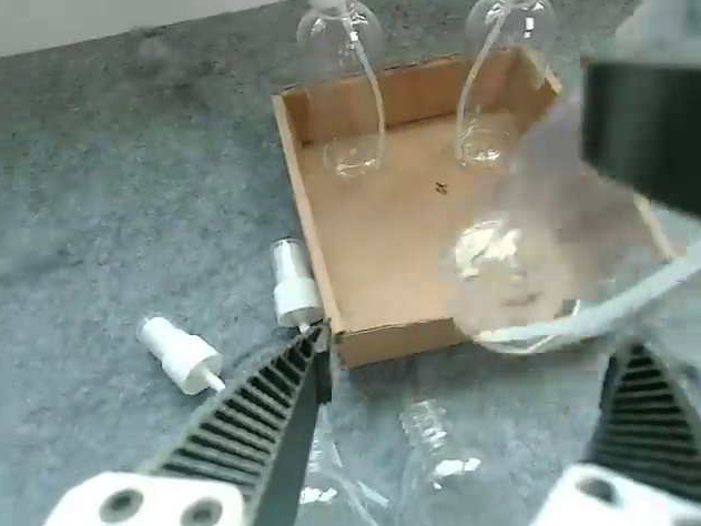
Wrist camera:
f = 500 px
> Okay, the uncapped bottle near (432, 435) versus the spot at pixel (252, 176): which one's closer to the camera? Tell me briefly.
It looks like the uncapped bottle near (432, 435) is nearer.
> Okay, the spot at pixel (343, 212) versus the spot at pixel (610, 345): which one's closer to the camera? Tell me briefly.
It looks like the spot at pixel (610, 345) is nearer.
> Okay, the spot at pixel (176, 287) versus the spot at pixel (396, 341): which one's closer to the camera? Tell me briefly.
It looks like the spot at pixel (396, 341) is nearer.
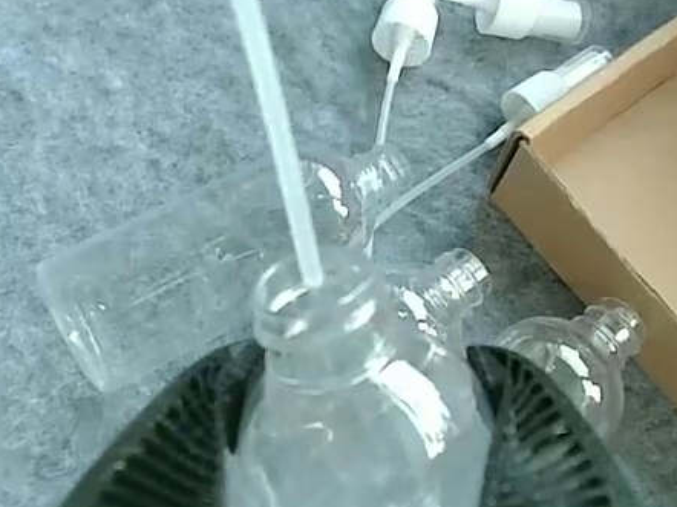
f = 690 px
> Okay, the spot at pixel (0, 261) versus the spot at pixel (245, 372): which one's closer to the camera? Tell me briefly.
It looks like the spot at pixel (245, 372) is nearer.
